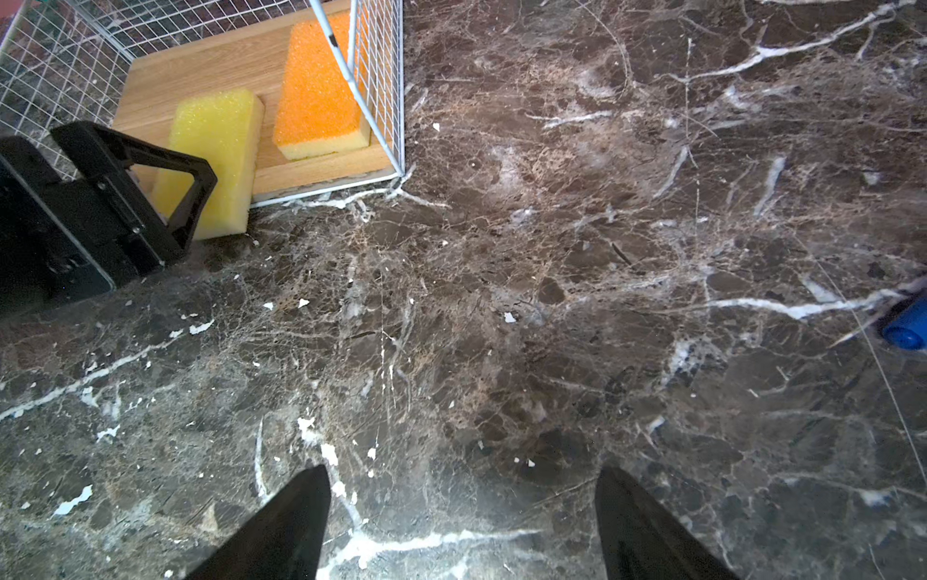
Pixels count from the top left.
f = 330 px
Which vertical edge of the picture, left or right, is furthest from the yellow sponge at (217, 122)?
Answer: Right.
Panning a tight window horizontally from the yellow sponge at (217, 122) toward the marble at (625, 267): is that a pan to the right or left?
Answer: Right.
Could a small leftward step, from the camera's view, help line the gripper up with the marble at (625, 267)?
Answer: No.
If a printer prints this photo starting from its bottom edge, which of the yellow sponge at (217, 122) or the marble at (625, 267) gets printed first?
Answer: The marble.
